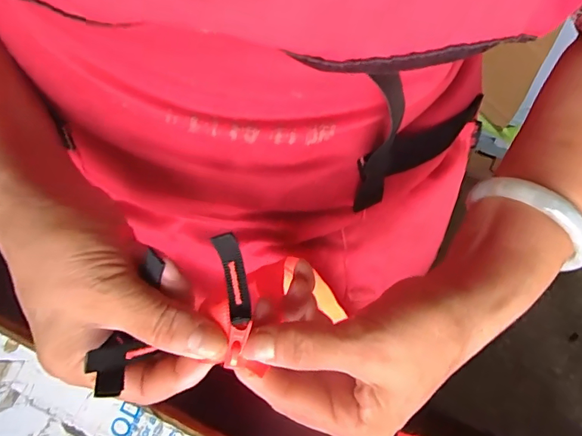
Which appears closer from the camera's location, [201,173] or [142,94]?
[142,94]

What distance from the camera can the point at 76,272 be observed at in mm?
196

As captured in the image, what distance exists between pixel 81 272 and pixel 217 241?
0.061 m

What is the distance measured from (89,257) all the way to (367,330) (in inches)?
5.04

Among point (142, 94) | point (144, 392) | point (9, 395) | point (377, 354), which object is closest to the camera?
point (377, 354)

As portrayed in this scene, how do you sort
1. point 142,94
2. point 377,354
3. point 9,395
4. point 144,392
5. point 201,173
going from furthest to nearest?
1. point 9,395
2. point 201,173
3. point 142,94
4. point 144,392
5. point 377,354

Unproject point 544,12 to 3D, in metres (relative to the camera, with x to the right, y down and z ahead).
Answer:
(0.102, -0.083, 0.179)

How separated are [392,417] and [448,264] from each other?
9.0 centimetres

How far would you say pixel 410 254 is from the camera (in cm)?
36.4

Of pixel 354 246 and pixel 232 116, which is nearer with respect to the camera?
pixel 232 116

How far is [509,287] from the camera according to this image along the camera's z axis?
0.697 feet

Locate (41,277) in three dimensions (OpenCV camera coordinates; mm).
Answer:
(-111, 26, 197)

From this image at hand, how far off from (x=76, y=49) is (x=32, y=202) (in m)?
0.084

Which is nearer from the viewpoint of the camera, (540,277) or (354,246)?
(540,277)

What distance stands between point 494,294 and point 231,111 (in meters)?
0.163

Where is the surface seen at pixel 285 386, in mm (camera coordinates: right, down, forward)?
(-2, 82, 216)

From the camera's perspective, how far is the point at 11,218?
0.667 ft

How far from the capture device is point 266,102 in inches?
9.44

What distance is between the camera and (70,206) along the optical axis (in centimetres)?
21.2

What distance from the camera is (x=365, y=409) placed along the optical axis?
202 mm

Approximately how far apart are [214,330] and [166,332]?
2.3 cm

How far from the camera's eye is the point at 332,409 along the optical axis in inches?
8.25

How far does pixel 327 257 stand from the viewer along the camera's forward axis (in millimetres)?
331
